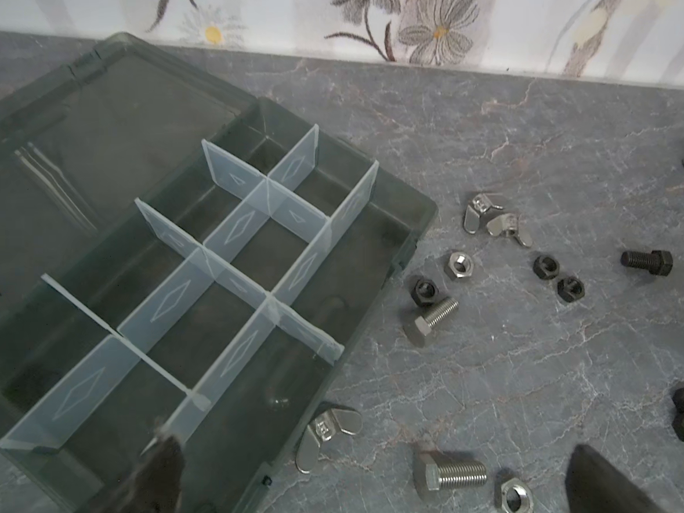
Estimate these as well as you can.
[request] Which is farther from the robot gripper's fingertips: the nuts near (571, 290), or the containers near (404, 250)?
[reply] The nuts
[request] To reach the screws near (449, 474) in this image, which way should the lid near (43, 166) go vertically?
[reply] Down
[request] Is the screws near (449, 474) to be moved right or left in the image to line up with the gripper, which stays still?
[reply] Left
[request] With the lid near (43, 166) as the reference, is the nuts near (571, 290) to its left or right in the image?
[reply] Right
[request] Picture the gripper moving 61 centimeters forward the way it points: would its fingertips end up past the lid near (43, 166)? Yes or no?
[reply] Yes
